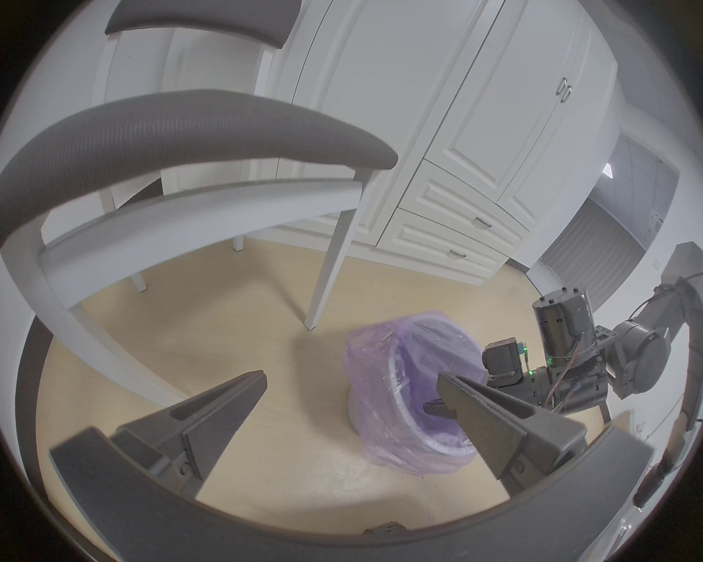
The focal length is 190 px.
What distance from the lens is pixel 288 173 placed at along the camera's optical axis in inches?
19.42

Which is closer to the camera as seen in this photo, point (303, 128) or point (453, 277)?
point (303, 128)

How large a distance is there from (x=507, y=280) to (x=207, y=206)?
2.01 meters

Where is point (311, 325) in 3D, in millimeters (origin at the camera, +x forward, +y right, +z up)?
(468, -100, -113)

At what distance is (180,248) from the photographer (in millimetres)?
95

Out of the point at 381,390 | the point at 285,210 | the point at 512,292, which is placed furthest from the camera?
the point at 512,292

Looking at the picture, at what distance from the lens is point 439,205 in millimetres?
620

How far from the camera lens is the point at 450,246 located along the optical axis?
2.521ft

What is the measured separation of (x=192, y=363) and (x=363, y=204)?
46.8 cm

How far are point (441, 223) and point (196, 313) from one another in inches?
33.56

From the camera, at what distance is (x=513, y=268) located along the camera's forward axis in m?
1.84

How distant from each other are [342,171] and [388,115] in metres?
0.21

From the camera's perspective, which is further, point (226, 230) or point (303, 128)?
point (226, 230)

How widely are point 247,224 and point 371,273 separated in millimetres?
643

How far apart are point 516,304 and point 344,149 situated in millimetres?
1655

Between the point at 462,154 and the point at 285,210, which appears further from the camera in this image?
the point at 462,154

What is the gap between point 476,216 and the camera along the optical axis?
66.1 cm

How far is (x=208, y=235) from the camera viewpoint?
4.26 inches

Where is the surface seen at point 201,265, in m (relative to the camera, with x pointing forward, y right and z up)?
(0.488, -0.462, 0.050)

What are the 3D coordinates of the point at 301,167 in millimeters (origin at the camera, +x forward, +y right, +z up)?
(488, -145, 332)

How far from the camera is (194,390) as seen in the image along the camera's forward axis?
281 millimetres

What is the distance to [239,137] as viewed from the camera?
70 millimetres

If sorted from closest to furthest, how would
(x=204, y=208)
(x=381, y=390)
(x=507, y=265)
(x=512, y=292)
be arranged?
(x=204, y=208) → (x=381, y=390) → (x=512, y=292) → (x=507, y=265)
